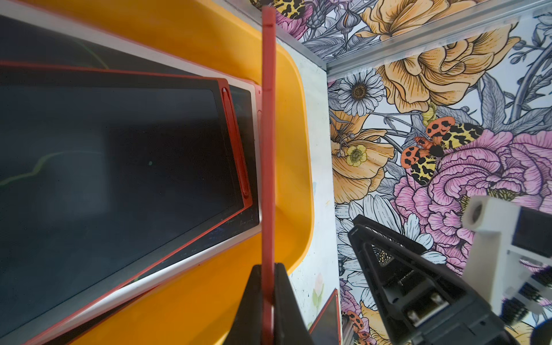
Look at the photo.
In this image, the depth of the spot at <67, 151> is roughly thirteen centimetres.
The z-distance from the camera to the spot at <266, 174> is eight centimetres.
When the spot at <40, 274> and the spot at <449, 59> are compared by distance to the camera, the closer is the spot at <40, 274>.
